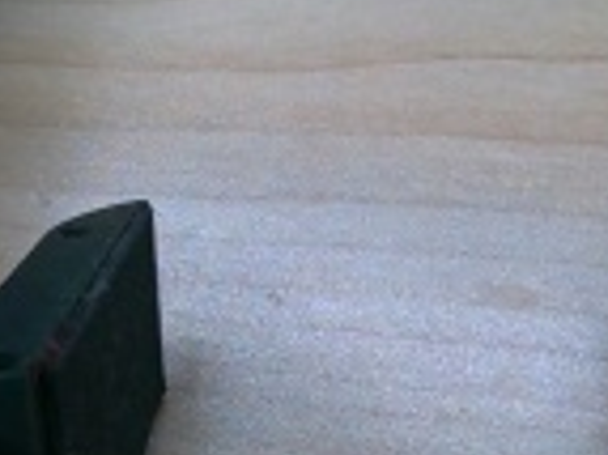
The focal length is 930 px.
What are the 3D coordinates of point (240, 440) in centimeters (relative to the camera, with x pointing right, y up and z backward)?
(-0.8, -2.6, -11.3)

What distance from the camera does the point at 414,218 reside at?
0.413ft

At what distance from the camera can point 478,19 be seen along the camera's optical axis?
14.1cm

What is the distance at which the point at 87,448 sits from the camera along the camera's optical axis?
74 millimetres

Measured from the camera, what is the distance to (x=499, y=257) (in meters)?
0.12

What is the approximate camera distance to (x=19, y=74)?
13.9 cm

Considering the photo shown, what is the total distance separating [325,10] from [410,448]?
69 millimetres

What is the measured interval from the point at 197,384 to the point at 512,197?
49 mm

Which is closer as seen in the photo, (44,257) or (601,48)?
(44,257)

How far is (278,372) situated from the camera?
0.382 ft

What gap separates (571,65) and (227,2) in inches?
2.10

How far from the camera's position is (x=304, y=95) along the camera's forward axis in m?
0.14

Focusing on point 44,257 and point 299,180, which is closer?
point 44,257

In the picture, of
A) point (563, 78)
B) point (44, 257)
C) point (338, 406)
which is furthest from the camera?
point (563, 78)

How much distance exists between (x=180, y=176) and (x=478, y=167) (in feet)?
0.14

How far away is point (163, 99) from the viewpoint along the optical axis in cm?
13.6

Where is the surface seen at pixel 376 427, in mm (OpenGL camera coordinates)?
(9, -24, -113)

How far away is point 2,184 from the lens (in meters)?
0.13

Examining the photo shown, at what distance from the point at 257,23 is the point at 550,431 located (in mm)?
74

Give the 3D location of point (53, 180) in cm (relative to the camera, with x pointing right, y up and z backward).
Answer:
(-3.5, 0.6, -13.0)

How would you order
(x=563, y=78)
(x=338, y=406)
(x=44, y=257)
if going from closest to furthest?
(x=44, y=257) < (x=338, y=406) < (x=563, y=78)

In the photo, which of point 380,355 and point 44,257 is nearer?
point 44,257

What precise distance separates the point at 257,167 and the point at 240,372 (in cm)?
3.0
